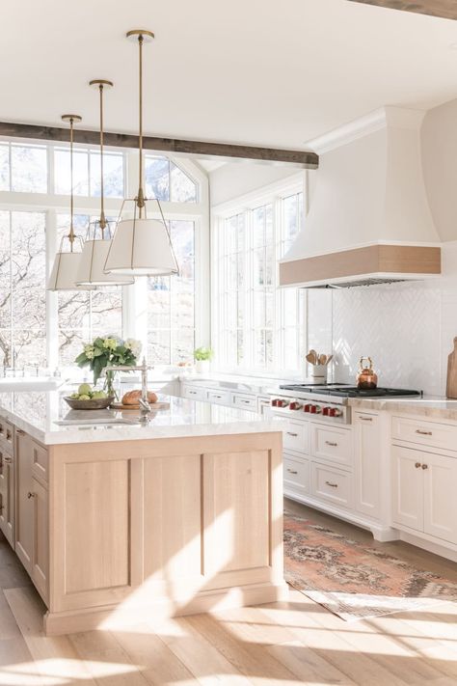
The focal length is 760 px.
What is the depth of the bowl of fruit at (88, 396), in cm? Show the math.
Edges: (64, 397), (113, 396)
Real size ≈ 28.2 cm
Size in pixels = √((113 − 64)² + (397 − 396)²) = 49 px
Distance from the camera = focal length × real size ÷ size in pixels = 760 × 28.2 ÷ 49 = 437.4 cm
